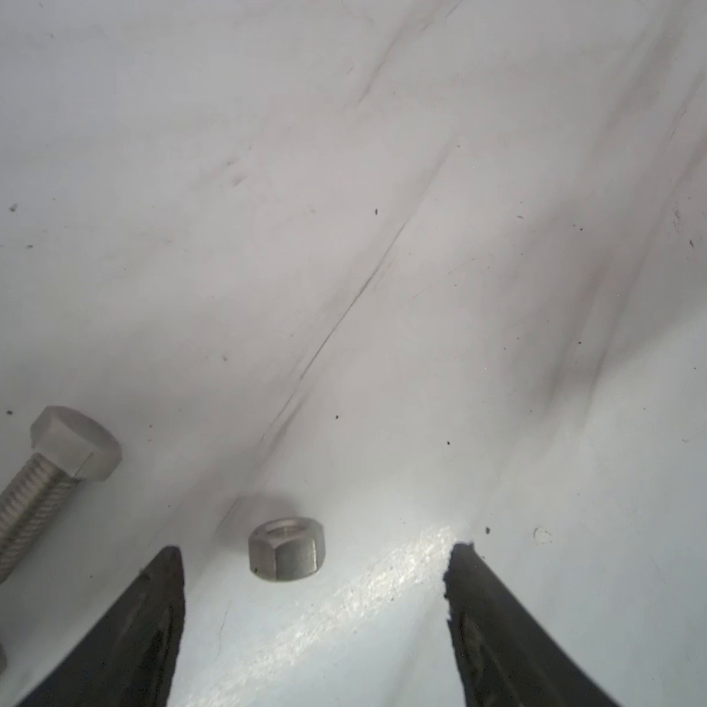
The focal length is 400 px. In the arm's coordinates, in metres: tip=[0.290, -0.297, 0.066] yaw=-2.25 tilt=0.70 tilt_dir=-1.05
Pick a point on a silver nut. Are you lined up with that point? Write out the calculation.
Silver nut: pixel (286, 543)
Where the gripper would land if lowered straight down: (279, 532)
Offset right in the image ≈ 0.002 m
Offset up in the image ≈ -0.002 m
Image right, in the arm's axes = (cos(yaw), sin(yaw)) = (cos(-2.25), sin(-2.25)) = (-0.628, -0.778)
Image up, in the arm's axes = (-sin(yaw), cos(yaw)) = (0.778, -0.628)
Move = offset right × image right + offset up × image up = 0.002 × (-0.628, -0.778) + (-0.002) × (0.778, -0.628) = (-0.003, 0.000) m
Goal = tip + move = (0.290, -0.297) + (-0.003, 0.000) = (0.287, -0.297) m
Distance to move = √((-0.003)² + 0.000²) = 0.003 m
Lined up (within 0.02 m)? 0.003 < 0.02, so yes
